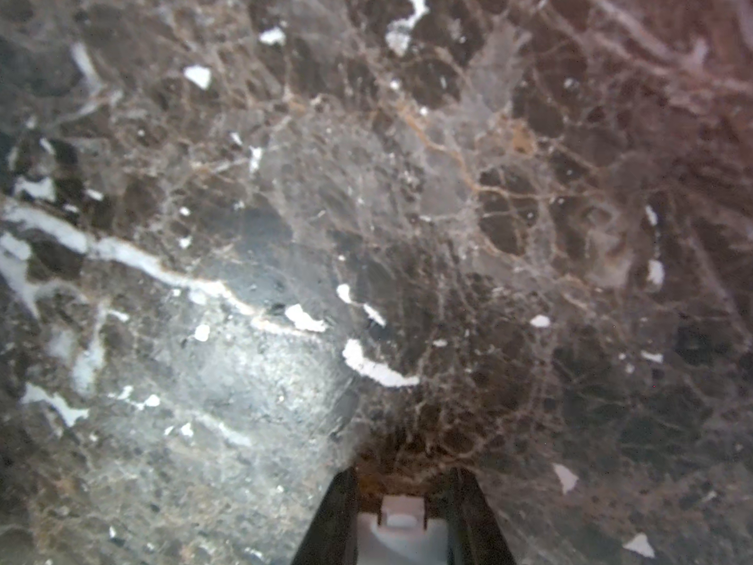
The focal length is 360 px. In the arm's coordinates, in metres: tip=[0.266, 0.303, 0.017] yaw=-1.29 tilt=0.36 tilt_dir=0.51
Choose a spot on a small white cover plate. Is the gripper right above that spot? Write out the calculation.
Small white cover plate: pixel (400, 548)
Where the gripper would land: (396, 482)
Error right in the image ~ 0.001 m
Error up in the image ~ -0.018 m
Image right, in the arm's axes = (cos(yaw), sin(yaw)) = (cos(-1.29), sin(-1.29)) = (0.277, -0.961)
Image up, in the arm's axes = (-sin(yaw), cos(yaw)) = (0.961, 0.277)
Move = error right * image right + error up * image up = 0.001 * (0.277, -0.961) + (-0.018) * (0.961, 0.277) = (-0.017, -0.006) m
Target = tip + move = (0.266, 0.303) + (-0.017, -0.006) = (0.249, 0.297) m
Distance to move = sqrt((-0.017)**2 + (-0.006)**2) = 0.018 m
Lined up (within 0.02 m)? 0.018 < 0.02, so yes
